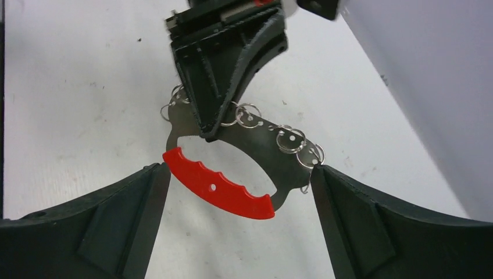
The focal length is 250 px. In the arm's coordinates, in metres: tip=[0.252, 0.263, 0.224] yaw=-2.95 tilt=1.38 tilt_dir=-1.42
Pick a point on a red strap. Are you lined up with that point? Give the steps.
Red strap: pixel (218, 188)
Going straight down, the gripper lands at: (217, 205)
Offset right in the picture ≈ -0.001 m
Offset up in the picture ≈ 0.015 m
Picture right, in the arm's axes = (cos(yaw), sin(yaw)) = (cos(-2.95), sin(-2.95)) = (-0.982, -0.190)
Picture up, in the arm's axes = (-sin(yaw), cos(yaw)) = (0.190, -0.982)
Move = offset right × picture right + offset up × picture up = -0.001 × (-0.982, -0.190) + 0.015 × (0.190, -0.982) = (0.004, -0.015) m
Goal = tip + move = (0.252, 0.263) + (0.004, -0.015) = (0.256, 0.248) m
Length of the move = √(0.004² + (-0.015)²) = 0.016 m
Lined up (within 0.02 m)? 0.016 < 0.02, so yes
